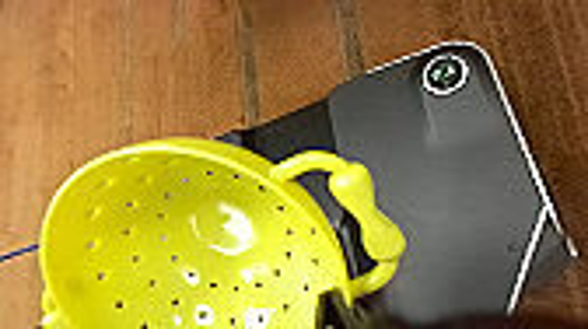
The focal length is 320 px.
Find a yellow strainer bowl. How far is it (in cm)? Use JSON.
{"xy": [190, 243], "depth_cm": 16.5}
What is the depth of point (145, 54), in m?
1.219
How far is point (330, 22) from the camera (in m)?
0.833
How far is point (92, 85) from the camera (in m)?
1.400
